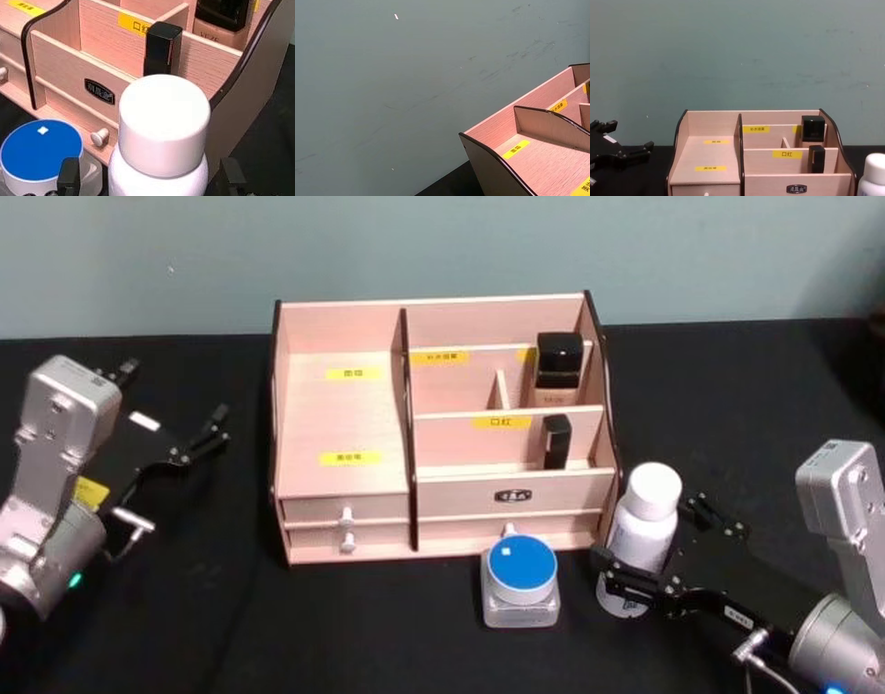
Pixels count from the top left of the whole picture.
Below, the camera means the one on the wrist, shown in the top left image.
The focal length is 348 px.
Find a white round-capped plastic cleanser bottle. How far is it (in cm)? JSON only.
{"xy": [157, 174], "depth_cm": 13.2}
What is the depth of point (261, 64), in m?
0.264
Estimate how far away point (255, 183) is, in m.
0.274
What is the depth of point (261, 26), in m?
0.231
